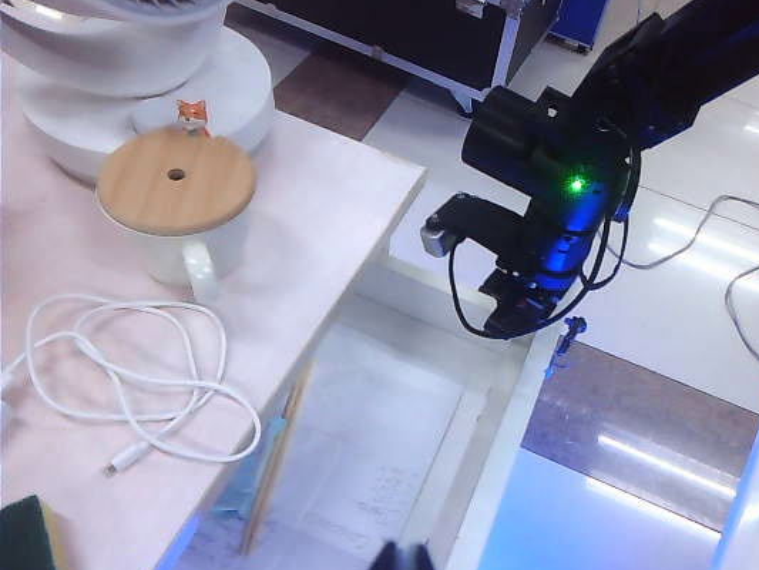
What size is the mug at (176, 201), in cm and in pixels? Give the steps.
Physical span: about 10.8 cm
Edge pixels: (143, 266), (210, 137)
Span in the image = sqrt((210 - 143)^2 + (266 - 137)^2) = 145 px
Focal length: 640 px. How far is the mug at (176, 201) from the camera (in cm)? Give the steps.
Distance from the camera = focal length * physical span / span in the image = 640 * 10.8 / 145 = 47.7 cm
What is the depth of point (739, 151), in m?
2.02
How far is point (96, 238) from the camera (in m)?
0.52
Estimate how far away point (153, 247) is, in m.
0.45
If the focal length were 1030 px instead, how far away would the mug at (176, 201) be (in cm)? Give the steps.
Distance from the camera = focal length * physical span / span in the image = 1030 * 10.8 / 145 = 76.7 cm
